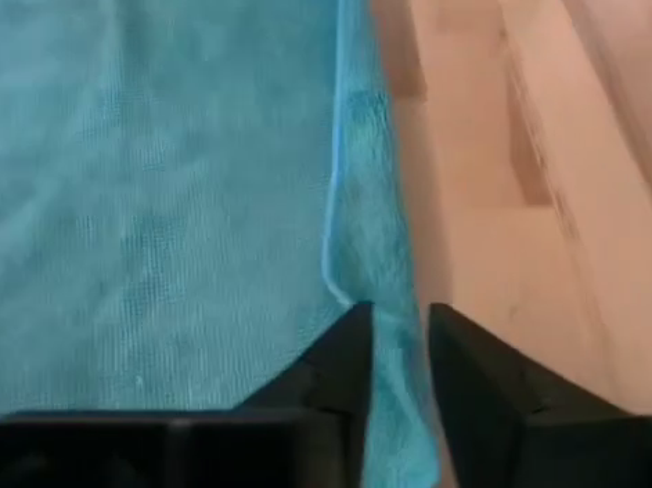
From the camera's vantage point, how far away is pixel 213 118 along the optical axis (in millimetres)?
204

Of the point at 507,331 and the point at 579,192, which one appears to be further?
the point at 579,192

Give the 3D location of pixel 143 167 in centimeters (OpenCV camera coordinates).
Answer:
(-7.5, -3.1, 19.3)

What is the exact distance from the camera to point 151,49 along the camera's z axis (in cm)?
22.7

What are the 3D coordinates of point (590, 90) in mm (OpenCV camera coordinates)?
(128, -74, 205)

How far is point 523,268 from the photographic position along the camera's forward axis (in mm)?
164

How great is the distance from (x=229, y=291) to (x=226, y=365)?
2.7 cm

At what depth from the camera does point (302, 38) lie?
8.95 inches

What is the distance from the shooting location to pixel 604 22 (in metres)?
0.227

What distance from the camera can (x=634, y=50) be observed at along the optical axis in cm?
21.7

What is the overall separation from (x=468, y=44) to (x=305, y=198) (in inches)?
4.83

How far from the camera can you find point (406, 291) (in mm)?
156

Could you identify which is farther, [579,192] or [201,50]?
[201,50]

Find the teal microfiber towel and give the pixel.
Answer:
(130,202)

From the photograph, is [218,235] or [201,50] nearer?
[218,235]

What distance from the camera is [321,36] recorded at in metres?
0.227

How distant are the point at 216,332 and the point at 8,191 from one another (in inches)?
4.23

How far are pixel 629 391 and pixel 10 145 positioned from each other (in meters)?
0.259
